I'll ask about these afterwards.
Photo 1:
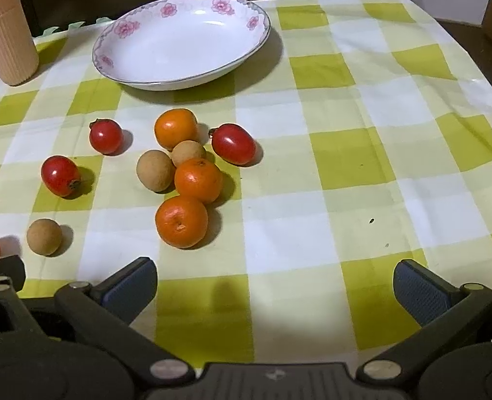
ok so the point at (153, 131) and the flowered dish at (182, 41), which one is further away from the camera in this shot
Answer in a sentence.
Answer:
Of the point at (153, 131) and the flowered dish at (182, 41), the one with the larger depth is the flowered dish at (182, 41).
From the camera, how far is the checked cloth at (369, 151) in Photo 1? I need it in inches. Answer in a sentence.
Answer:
The camera sees the checked cloth at (369, 151) in Photo 1 at a depth of 10.6 inches.
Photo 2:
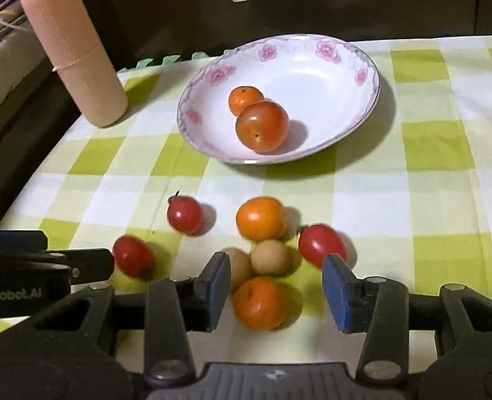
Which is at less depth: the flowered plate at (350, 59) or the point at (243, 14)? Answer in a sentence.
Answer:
The flowered plate at (350, 59) and the point at (243, 14) differ in depth, and the closer of them is the flowered plate at (350, 59).
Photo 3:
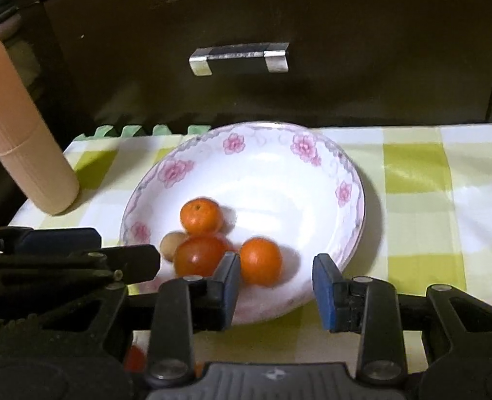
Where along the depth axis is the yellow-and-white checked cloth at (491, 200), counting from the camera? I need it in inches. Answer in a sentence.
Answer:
The z-distance from the camera to the yellow-and-white checked cloth at (491, 200) is 9.3 inches.
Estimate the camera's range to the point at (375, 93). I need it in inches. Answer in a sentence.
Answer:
Relative to the camera, the point at (375, 93) sits at a depth of 11.8 inches.
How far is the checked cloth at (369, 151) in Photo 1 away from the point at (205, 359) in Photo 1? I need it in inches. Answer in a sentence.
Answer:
The distance of the checked cloth at (369, 151) in Photo 1 from the point at (205, 359) in Photo 1 is about 7.5 inches.
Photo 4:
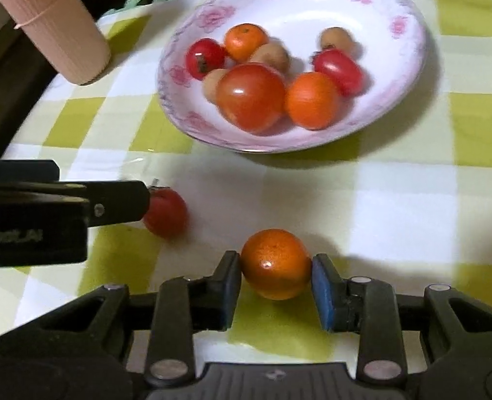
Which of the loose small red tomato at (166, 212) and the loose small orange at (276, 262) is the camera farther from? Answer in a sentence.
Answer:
In this photo, of the loose small red tomato at (166, 212) and the loose small orange at (276, 262), the more distant one is the loose small red tomato.
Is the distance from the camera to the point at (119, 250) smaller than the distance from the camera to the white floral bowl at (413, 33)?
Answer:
no
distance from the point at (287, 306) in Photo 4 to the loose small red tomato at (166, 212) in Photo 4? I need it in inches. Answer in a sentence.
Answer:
A straight line from the point at (287, 306) in Photo 4 to the loose small red tomato at (166, 212) in Photo 4 would be 3.4 inches long.
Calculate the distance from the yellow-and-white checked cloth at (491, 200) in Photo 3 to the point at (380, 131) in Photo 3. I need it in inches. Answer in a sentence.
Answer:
A string stretched from the yellow-and-white checked cloth at (491, 200) in Photo 3 to the point at (380, 131) in Photo 3 would measure 4.8 inches.
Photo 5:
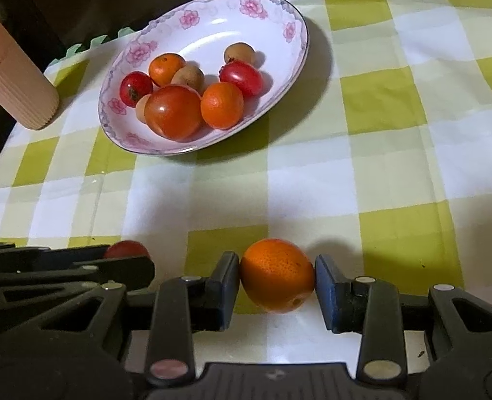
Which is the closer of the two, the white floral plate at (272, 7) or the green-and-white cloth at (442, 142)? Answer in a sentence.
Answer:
Measured from the camera, the closer of the white floral plate at (272, 7) and the green-and-white cloth at (442, 142) is the green-and-white cloth.
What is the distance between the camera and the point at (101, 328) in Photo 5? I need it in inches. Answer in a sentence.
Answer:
The z-distance from the camera to the point at (101, 328) in Photo 5 is 2.8 inches.
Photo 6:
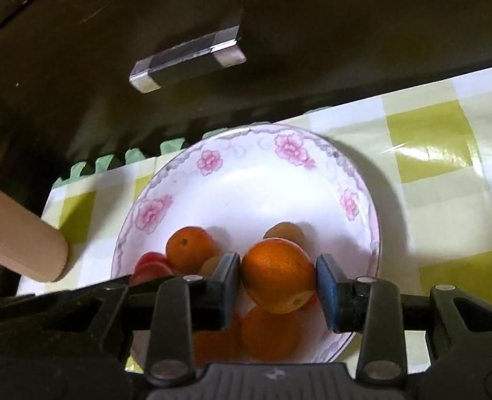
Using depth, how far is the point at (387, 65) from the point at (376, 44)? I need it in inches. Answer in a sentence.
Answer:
The point at (387, 65) and the point at (376, 44) are 0.9 inches apart.
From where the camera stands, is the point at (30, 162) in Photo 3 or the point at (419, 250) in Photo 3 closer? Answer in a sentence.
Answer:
Out of the point at (30, 162) in Photo 3 and the point at (419, 250) in Photo 3, closest to the camera is the point at (419, 250) in Photo 3.
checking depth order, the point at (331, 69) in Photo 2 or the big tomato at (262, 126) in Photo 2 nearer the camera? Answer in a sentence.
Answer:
Looking at the point at (331, 69) in Photo 2 and the big tomato at (262, 126) in Photo 2, the camera sits closer to the big tomato at (262, 126) in Photo 2.
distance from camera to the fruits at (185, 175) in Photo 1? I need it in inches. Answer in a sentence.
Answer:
The fruits at (185, 175) in Photo 1 has a depth from the camera of 9.3 inches.
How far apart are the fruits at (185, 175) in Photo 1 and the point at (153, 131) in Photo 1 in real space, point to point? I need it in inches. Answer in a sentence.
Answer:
A string stretched from the fruits at (185, 175) in Photo 1 to the point at (153, 131) in Photo 1 would measure 3.4 inches.
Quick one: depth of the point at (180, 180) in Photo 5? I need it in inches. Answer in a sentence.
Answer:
The point at (180, 180) in Photo 5 has a depth from the camera of 10.6 inches.
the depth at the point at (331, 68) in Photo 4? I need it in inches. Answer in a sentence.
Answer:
Looking through the camera, the point at (331, 68) in Photo 4 is about 8.1 inches away.
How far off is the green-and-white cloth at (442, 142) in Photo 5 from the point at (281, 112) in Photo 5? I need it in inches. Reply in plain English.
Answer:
Straight-line distance, the point at (281, 112) in Photo 5 to the green-and-white cloth at (442, 142) in Photo 5: 4.7 inches.
